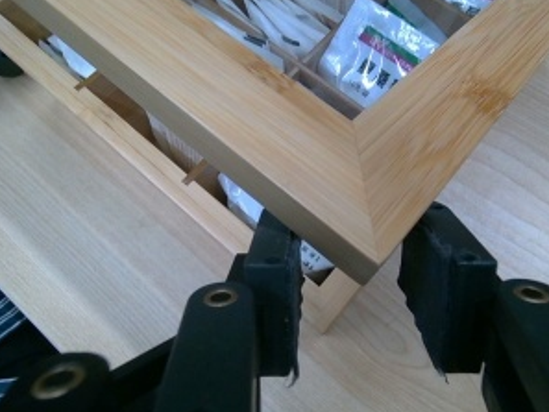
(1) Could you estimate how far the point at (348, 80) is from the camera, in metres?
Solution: 0.181 metres.
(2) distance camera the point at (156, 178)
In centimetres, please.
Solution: 16.6 centimetres.
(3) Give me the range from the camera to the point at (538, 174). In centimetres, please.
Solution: 22.3 centimetres.
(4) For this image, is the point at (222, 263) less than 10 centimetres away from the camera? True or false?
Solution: False.
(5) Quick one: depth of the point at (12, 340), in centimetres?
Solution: 24.5 centimetres.
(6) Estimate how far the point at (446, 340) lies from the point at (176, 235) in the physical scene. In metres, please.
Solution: 0.188 metres.
